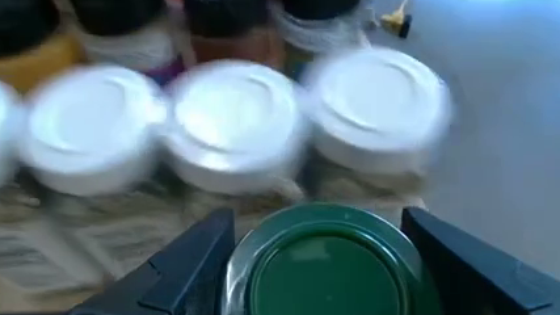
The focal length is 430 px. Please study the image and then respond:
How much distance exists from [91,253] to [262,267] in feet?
0.392

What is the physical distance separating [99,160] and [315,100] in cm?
6.7

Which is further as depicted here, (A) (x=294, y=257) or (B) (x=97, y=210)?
(B) (x=97, y=210)

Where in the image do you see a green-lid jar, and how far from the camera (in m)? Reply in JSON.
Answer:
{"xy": [327, 289], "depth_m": 0.082}

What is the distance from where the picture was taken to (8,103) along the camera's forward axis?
0.138m

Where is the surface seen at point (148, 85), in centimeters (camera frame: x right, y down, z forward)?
(-4.3, -2.3, 13.9)

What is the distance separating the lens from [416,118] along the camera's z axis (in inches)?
5.03

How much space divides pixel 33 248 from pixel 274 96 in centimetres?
10.9

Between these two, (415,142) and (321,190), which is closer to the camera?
(415,142)

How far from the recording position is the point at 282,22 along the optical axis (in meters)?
0.197

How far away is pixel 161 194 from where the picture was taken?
0.470 ft

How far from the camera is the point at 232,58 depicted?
19.9 centimetres

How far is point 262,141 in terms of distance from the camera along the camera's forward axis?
0.124 m

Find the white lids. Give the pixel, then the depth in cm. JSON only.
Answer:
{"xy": [234, 112], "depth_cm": 13.0}

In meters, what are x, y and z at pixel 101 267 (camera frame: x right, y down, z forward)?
(-0.079, 0.048, 0.188)

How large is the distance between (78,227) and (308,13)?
0.127 meters

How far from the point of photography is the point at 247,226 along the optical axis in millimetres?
149

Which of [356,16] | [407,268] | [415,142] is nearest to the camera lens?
[407,268]

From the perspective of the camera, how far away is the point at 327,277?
83 millimetres
